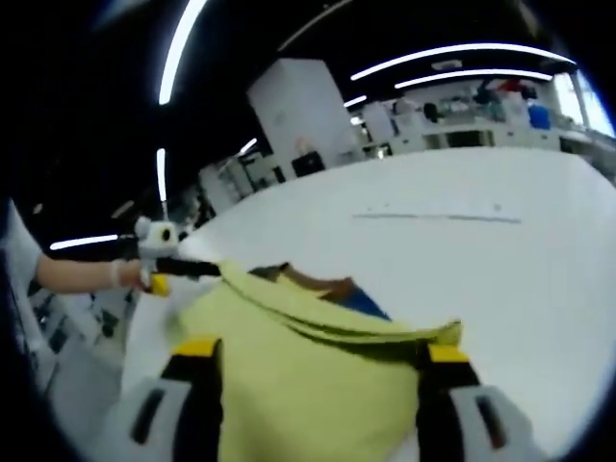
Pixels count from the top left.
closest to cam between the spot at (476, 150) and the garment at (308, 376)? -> The garment at (308, 376)
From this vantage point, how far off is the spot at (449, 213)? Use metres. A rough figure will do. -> 0.25 m
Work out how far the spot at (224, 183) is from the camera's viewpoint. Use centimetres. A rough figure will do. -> 532 cm
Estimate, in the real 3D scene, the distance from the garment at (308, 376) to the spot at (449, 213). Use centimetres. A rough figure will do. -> 28 cm
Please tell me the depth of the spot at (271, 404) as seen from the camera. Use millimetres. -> 118 mm
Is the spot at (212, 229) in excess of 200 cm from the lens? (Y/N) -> N
